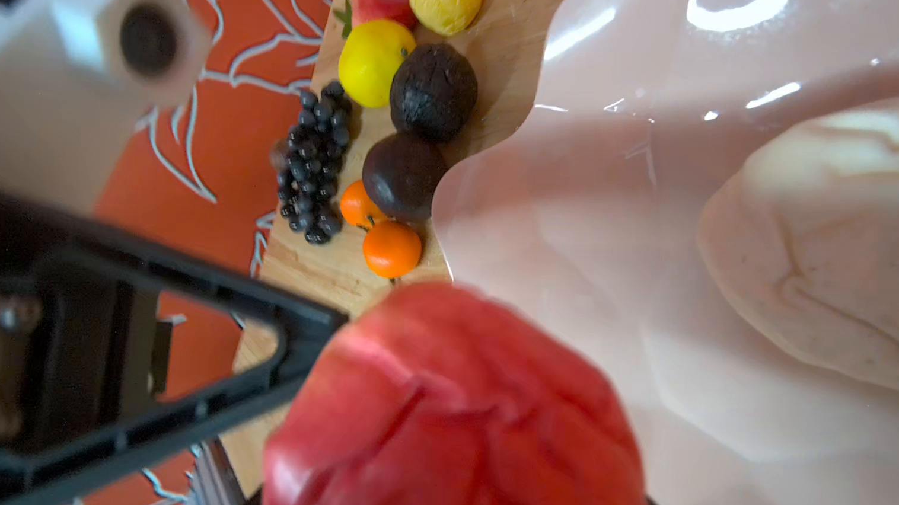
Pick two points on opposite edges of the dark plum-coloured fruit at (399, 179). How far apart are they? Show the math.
Physical span: about 5.3 cm
Edges: (388, 214), (415, 136)
Span in the image = sqrt((415 - 388)^2 + (214 - 136)^2) = 83 px
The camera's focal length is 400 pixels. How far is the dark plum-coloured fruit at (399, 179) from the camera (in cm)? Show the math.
Distance = focal length * physical span / span in the image = 400 * 5.3 / 83 = 25.5 cm
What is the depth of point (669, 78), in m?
0.160
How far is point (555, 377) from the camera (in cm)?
6.9
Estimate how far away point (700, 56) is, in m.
0.151
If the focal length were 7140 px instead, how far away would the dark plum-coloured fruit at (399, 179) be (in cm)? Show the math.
Distance = focal length * physical span / span in the image = 7140 * 5.3 / 83 = 455.9 cm
